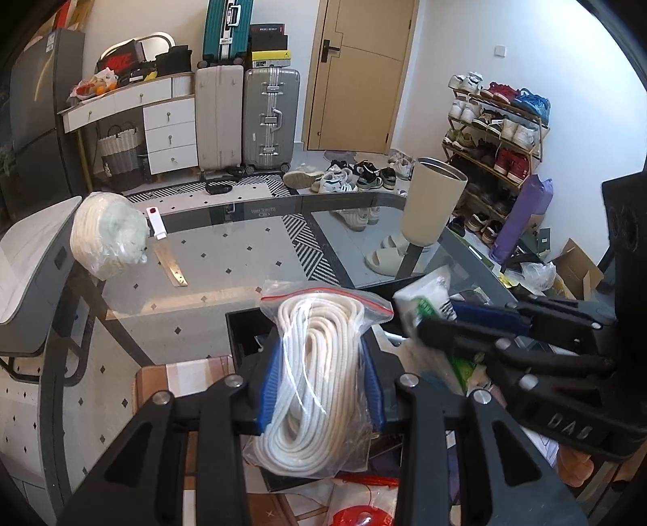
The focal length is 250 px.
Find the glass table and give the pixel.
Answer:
(243, 259)

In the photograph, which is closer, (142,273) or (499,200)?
(142,273)

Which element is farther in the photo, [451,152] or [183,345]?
[451,152]

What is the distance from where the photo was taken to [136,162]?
3.886 feet

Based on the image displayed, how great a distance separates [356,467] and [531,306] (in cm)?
13.7

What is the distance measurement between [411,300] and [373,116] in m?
2.370

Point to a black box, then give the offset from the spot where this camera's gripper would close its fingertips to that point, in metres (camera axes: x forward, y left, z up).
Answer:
(243, 332), offset (0.038, 0.056, -0.011)

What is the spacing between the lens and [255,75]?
1.076m

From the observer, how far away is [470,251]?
395 millimetres

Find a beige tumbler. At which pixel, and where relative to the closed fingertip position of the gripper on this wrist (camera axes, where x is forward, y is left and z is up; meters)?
[433,206], offset (0.192, -0.160, 0.123)

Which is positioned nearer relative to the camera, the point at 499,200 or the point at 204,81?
the point at 204,81

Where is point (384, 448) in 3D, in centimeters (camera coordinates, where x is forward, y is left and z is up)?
(11.1, -3.6, -10.2)

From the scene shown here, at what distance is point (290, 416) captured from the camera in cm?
9.0

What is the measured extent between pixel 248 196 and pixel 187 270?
111.0 centimetres

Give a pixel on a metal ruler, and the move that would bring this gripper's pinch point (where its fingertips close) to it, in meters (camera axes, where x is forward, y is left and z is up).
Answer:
[170,267], offset (0.149, 0.195, 0.036)

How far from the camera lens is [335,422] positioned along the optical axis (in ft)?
0.289

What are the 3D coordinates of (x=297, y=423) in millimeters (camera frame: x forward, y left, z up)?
(88, 10, -64)

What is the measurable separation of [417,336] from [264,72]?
1.562 metres

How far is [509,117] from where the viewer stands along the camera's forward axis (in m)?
0.933

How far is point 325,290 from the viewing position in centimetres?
13.1

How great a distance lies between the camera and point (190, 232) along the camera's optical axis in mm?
341
